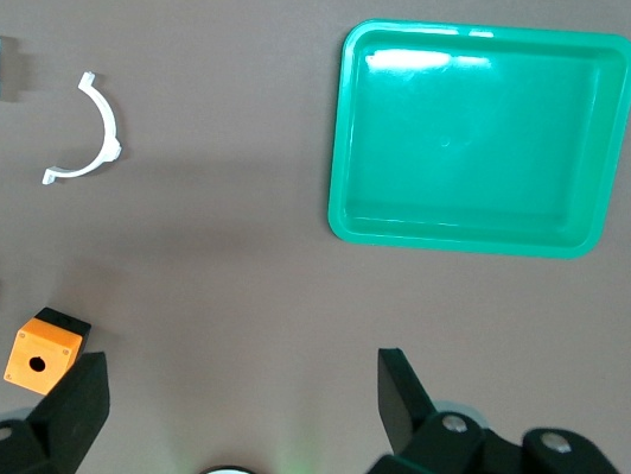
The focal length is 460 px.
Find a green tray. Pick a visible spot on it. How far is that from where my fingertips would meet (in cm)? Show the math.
Where the fingertips would meet: at (243, 358), depth ≈ 16.4 cm
Green tray: at (478, 153), depth ≈ 56.0 cm
Ahead = object depth - fingertip depth = 56.0 - 16.4 = 39.6 cm
Right of the fingertips ≈ 26.2 cm
Down from the fingertips ≈ -10.5 cm
Straight-line distance = sqrt(ahead^2 + right^2 + down^2) = sqrt(39.6^2 + 26.2^2 + (-10.5)^2) = 48.6 cm
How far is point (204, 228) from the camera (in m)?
0.598
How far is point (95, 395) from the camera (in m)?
0.139
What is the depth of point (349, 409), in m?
0.644
